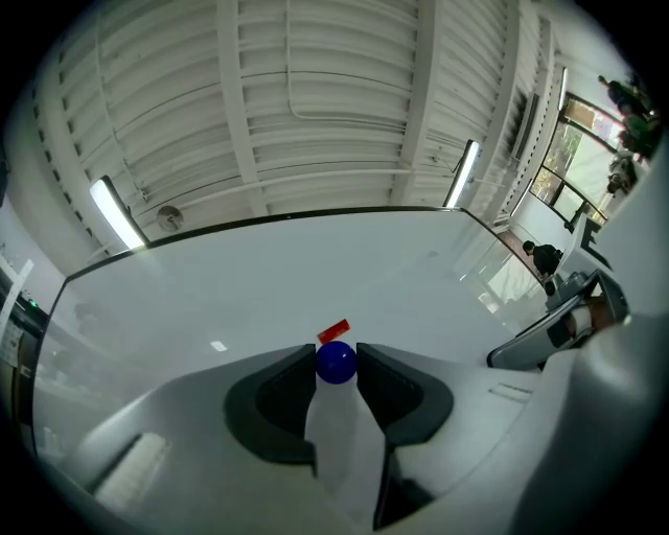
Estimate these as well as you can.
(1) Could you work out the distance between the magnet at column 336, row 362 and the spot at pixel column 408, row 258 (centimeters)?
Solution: Looks like 19.9 centimeters.
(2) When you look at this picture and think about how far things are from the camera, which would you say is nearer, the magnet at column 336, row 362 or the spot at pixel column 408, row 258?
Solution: That would be the magnet at column 336, row 362.
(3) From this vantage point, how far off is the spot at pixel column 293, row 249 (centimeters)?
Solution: It's 21.5 centimeters away.
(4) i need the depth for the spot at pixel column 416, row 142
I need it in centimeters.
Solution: Its depth is about 117.9 centimeters.
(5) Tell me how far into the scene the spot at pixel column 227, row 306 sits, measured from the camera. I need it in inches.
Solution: 6.1 inches or so.
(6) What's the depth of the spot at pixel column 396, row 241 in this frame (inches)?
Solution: Maybe 9.3 inches.
